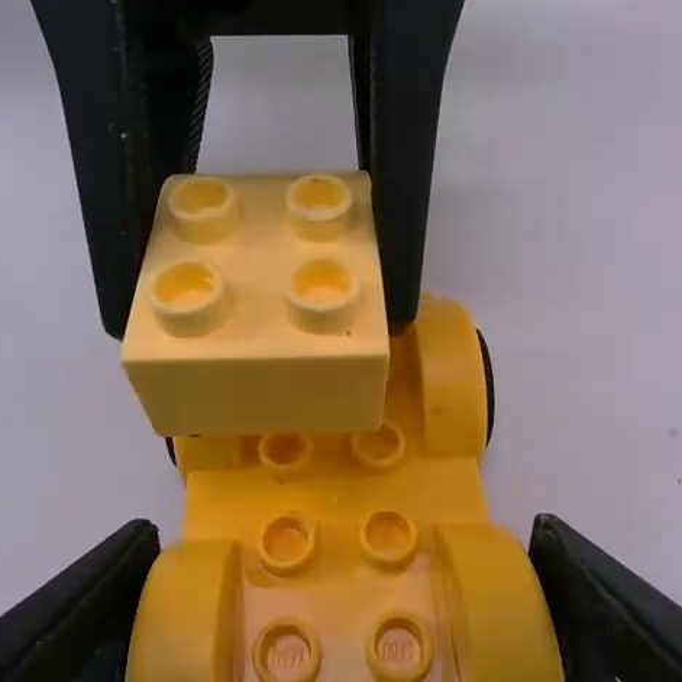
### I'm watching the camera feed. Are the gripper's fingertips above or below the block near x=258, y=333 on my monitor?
below

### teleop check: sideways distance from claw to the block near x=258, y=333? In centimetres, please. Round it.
left by 1

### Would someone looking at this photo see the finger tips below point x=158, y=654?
no

